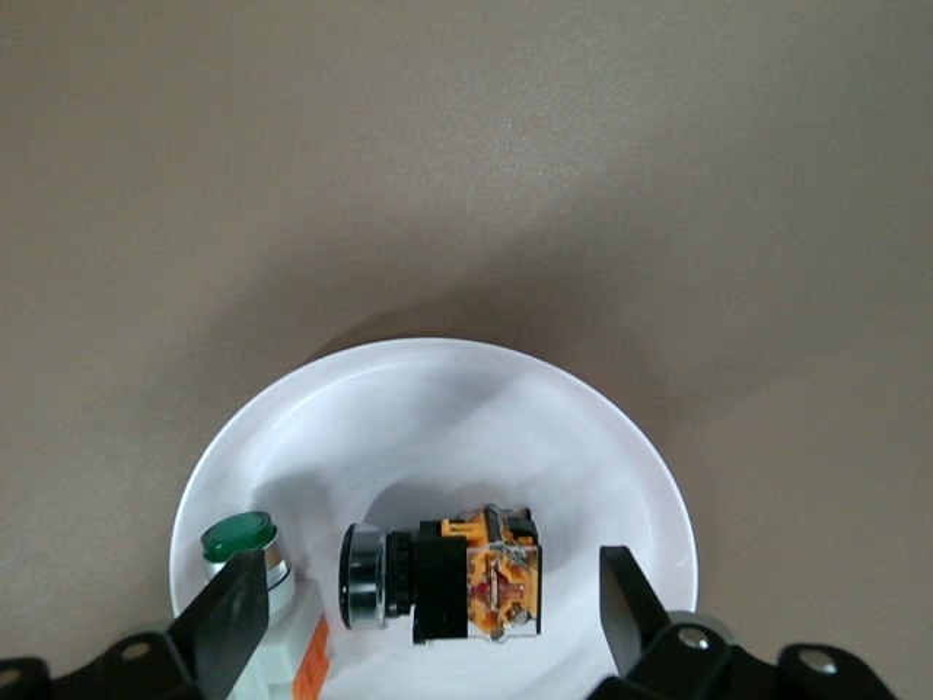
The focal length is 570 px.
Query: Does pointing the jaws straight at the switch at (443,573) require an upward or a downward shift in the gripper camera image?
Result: down
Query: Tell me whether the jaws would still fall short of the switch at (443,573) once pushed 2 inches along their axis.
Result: No.
